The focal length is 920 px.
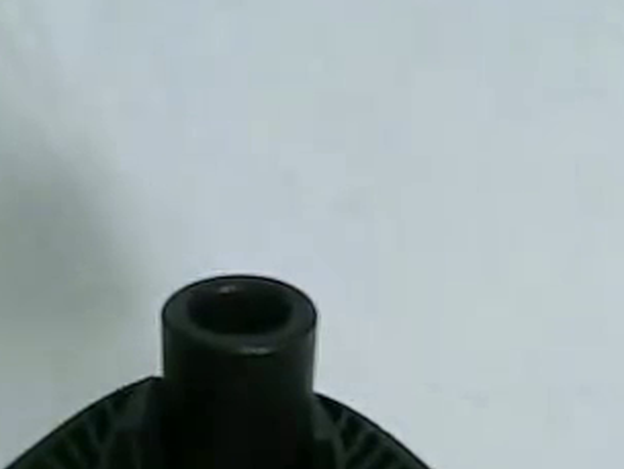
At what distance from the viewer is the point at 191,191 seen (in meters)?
0.161

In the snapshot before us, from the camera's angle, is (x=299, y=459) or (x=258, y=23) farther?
(x=258, y=23)

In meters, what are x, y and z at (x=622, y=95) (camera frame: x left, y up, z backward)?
(-0.052, 0.023, -0.161)

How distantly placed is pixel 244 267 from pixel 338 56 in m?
0.040

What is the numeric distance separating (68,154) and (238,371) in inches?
2.52

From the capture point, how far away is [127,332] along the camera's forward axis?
6.55 inches

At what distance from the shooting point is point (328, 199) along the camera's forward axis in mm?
163

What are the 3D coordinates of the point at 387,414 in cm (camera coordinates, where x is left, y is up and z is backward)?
(-1.4, -3.4, -17.3)

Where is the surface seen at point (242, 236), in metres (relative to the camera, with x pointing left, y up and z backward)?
(0.012, 0.000, -0.163)

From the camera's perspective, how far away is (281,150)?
160 millimetres

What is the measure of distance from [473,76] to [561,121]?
1.7 centimetres

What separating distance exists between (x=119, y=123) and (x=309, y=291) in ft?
0.146

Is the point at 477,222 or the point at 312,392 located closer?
the point at 312,392

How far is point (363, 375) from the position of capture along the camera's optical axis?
171 millimetres

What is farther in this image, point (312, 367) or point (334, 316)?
point (334, 316)

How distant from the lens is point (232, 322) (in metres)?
0.129

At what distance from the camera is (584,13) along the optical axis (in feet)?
0.516

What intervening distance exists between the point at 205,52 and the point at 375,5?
0.029 meters

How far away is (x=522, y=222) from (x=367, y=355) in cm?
3.7

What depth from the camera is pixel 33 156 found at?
15.8 centimetres

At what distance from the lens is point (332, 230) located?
164 mm
